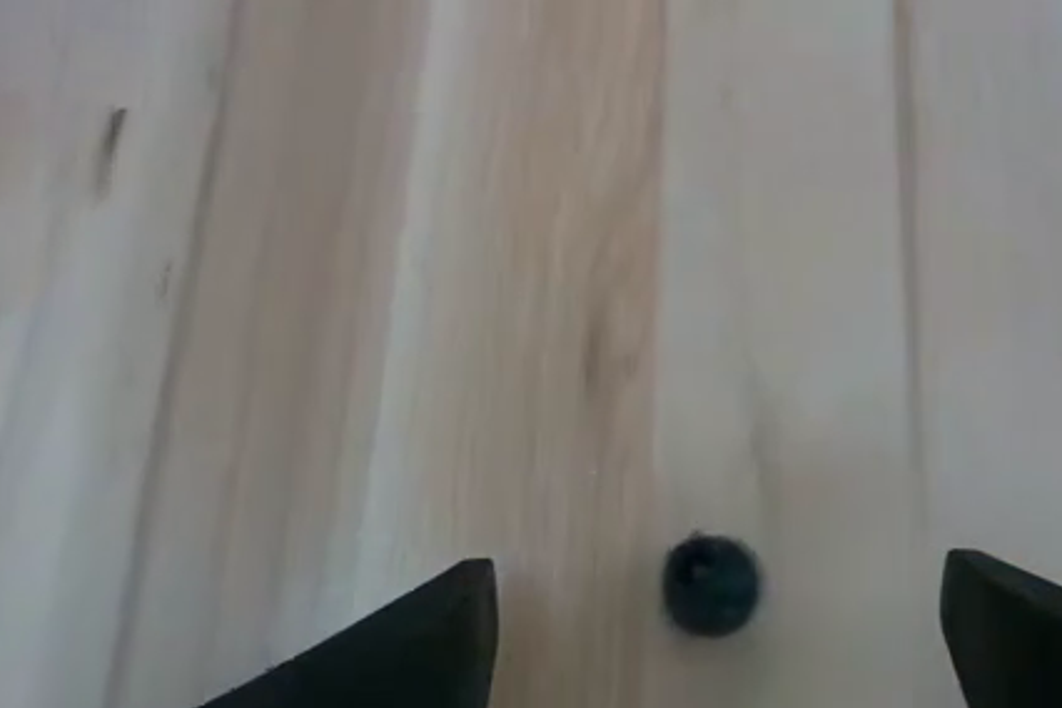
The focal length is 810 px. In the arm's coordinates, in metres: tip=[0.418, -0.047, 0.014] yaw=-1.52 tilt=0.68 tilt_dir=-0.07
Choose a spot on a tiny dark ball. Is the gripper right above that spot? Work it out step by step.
Tiny dark ball: at (709, 584)
Spot straight below the gripper: (700, 603)
Offset right in the image ~ 0.001 m
Offset up in the image ~ 0.003 m
Image right, in the arm's axes = (cos(yaw), sin(yaw)) = (cos(-1.52), sin(-1.52)) = (0.051, -0.999)
Image up, in the arm's axes = (-sin(yaw), cos(yaw)) = (0.999, 0.051)
Move = offset right * image right + offset up * image up = 0.001 * (0.051, -0.999) + 0.003 * (0.999, 0.051) = (0.003, -0.001) m
Goal = tip + move = (0.418, -0.047) + (0.003, -0.001) = (0.421, -0.048) m
Distance to move = sqrt(0.003**2 + (-0.001)**2) = 0.003 m
Lined up (within 0.02 m)? 0.003 < 0.02, so yes
